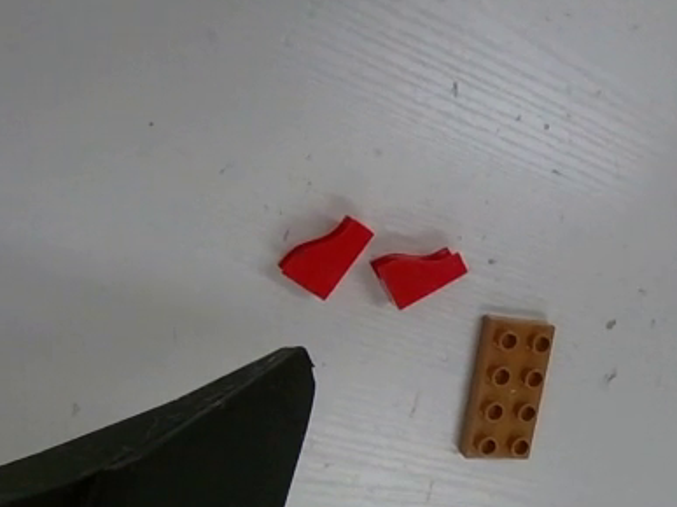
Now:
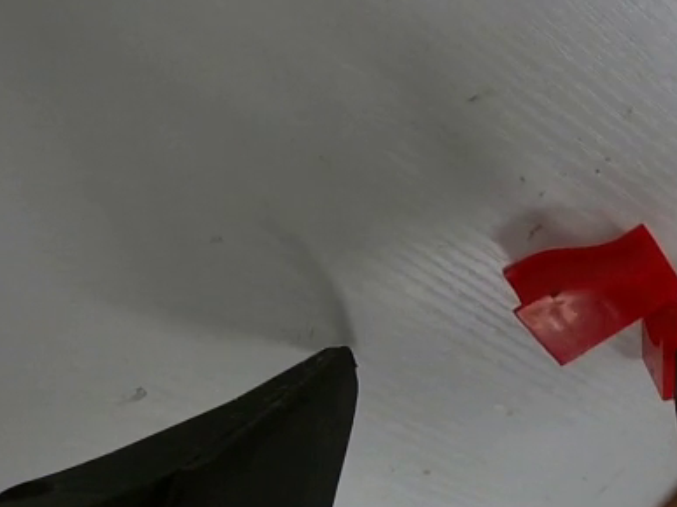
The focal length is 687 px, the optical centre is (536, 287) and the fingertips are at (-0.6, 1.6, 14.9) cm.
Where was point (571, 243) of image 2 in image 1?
[310, 238]
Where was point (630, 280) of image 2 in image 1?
[352, 249]
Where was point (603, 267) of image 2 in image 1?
[329, 241]
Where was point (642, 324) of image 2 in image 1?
[371, 271]
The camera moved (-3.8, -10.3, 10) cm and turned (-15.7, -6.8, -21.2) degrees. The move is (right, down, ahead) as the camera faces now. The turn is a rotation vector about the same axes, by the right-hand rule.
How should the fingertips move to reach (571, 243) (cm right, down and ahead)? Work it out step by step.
In image 1: (310, 238)
Lens distortion: small
Without the rotation = (310, 238) rotated by (15.7, 6.8, 21.2) degrees = (453, -21)
Parallax in y = -21 - 243 = -264 px
Pixels from centre = -21 - 287 = -308 px
Depth = (focal length * move down - pixels from centre * move ahead) / parallax = (687 * (-10.3) - (-308) * 10) / (-264) = (-7076.1 - (-3080)) / (-264) = -3996.1 / (-264) = 15.1 cm
Right of the camera = (x - centre x) * depth / focal length = (571 - 536) * 15.1 / 687 = 0.8 cm
Down from the camera = (y - centre y) * depth / focal length = (243 - 287) * 15.1 / 687 = -1.0 cm
Offset = (right, down, depth) - fingertips = (0.8, -1.0, 15.1) - (-0.6, 1.6, 14.9) = (1.4, -2.6, 0.2) cm
Between the fingers? no
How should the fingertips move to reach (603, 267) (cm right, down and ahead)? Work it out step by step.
In image 1: (329, 241)
Lens distortion: small
Without the rotation = (329, 241) rotated by (15.7, 6.8, 21.2) degrees = (470, -11)
Parallax in y = -11 - 267 = -278 px
Pixels from centre = -11 - 287 = -298 px
Depth = (focal length * move down - pixels from centre * move ahead) / parallax = (687 * (-10.3) - (-298) * 10) / (-278) = (-7076.1 - (-2980)) / (-278) = -4096.1 / (-278) = 14.7 cm
Right of the camera = (x - centre x) * depth / focal length = (603 - 536) * 14.7 / 687 = 1.4 cm
Down from the camera = (y - centre y) * depth / focal length = (267 - 287) * 14.7 / 687 = -0.4 cm
Offset = (right, down, depth) - fingertips = (1.4, -0.4, 14.7) - (-0.6, 1.6, 14.9) = (2.0, -2.0, -0.2) cm
Between the fingers? maybe
